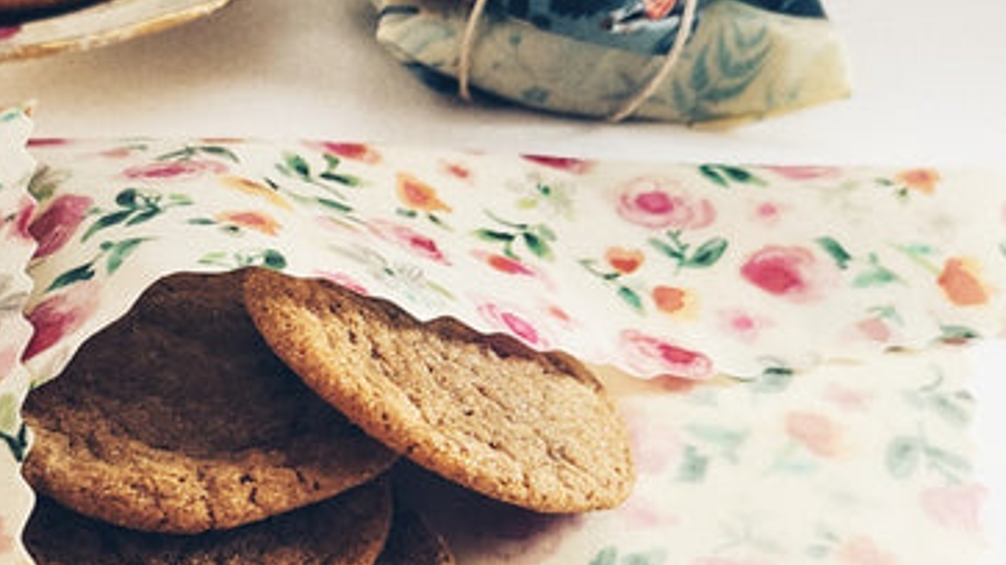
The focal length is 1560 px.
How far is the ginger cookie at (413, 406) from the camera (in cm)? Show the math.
Endpoints: (263, 339), (634, 455)
Physical span ≈ 5.2 cm
Apparent span = √((634 − 263)² + (455 − 339)²) = 389 px
Distance from the camera = focal length × physical span / apparent span = 1560 × 5.2 / 389 = 20.9 cm
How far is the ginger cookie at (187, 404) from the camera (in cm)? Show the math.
Endpoints: (24, 472), (241, 285)
Physical span ≈ 3.8 cm
Apparent span = √((241 − 24)² + (472 − 285)²) = 286 px
Distance from the camera = focal length × physical span / apparent span = 1560 × 3.8 / 286 = 20.7 cm
